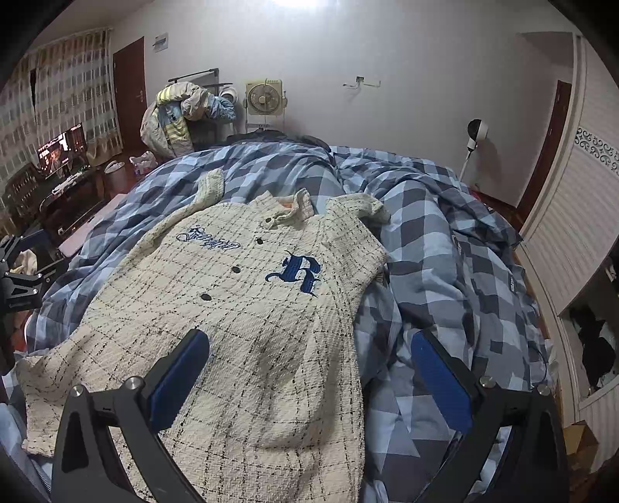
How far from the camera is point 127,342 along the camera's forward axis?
0.606 feet

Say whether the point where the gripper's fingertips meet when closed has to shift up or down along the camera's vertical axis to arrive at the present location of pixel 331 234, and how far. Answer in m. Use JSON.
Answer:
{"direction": "up", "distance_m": 0.091}

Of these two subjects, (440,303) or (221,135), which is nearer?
(440,303)

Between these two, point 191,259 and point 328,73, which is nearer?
point 191,259

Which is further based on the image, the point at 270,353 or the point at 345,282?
the point at 345,282

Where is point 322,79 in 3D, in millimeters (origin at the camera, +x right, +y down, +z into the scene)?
(113, -1841, 1867)

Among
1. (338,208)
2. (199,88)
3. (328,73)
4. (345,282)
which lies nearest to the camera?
(345,282)

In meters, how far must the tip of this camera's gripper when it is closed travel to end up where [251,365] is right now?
0.113

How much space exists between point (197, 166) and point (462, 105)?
251.4 cm

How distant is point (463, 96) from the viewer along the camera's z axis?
1598 mm

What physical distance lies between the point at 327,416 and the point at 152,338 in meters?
0.200

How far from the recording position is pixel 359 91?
189.2 cm

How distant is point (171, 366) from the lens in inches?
2.88

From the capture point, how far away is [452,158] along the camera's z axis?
210.2 cm

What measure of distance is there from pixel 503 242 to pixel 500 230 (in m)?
0.054

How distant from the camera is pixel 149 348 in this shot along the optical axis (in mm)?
186

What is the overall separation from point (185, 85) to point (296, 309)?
2053mm

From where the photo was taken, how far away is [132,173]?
6.335 feet

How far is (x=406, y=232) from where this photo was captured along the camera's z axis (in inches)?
22.00

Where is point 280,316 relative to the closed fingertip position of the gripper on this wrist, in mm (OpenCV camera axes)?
(-36, 25, 131)

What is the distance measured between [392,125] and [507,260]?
201.3cm

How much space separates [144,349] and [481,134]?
8.770 feet

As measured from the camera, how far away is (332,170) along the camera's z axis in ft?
2.251

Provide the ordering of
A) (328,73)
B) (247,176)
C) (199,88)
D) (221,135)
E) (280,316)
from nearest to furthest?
1. (280,316)
2. (247,176)
3. (199,88)
4. (328,73)
5. (221,135)

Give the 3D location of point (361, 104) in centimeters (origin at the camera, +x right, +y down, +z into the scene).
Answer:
(50.5, -160.4, 198.5)

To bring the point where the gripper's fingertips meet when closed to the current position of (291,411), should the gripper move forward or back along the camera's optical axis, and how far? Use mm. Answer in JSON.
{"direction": "forward", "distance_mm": 62}

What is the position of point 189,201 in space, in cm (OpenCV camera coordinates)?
(-40.0, -19.9, 68.3)
